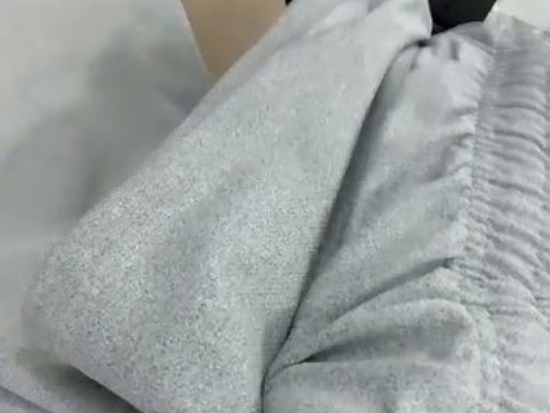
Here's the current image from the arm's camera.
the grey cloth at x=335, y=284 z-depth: 13.3 cm.
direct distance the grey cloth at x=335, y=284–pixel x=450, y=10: 23.9 cm.
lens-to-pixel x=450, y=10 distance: 30.8 cm.
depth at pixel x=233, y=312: 11.9 cm.
